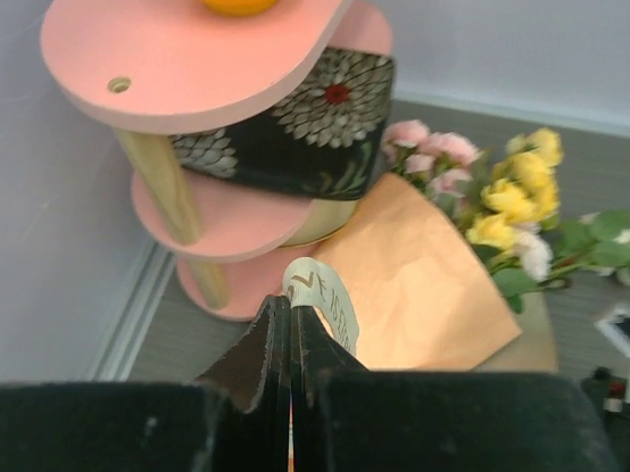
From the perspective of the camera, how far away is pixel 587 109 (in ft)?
2.372

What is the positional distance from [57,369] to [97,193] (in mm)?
206

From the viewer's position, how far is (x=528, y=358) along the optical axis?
525 millimetres

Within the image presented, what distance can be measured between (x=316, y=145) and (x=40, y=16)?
26.7cm

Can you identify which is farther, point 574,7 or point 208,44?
point 574,7

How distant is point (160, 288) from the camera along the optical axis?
0.580m

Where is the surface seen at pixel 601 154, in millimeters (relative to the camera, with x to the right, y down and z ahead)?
(435, -124, 694)

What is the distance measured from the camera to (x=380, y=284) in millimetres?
517

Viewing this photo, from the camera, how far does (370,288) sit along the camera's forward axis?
51.7cm

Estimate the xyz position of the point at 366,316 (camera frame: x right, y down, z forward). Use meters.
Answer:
(0.058, 0.092, 0.508)

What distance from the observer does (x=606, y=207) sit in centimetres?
64.3

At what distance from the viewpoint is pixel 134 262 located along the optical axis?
0.611 metres

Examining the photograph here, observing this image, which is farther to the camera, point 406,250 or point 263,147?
point 406,250

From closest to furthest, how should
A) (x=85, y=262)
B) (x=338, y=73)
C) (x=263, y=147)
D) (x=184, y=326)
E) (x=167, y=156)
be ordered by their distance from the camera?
1. (x=167, y=156)
2. (x=263, y=147)
3. (x=338, y=73)
4. (x=85, y=262)
5. (x=184, y=326)

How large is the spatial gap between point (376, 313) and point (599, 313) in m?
0.286

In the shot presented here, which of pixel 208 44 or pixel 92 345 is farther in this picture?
pixel 92 345

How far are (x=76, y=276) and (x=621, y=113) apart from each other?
2.682 ft

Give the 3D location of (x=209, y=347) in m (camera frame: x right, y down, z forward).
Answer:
(-0.128, 0.136, 0.535)

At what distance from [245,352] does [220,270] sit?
0.370m

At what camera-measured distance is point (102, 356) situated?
0.556 meters

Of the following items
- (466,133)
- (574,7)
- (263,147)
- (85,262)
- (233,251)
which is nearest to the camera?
(233,251)

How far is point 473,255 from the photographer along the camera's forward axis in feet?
1.680
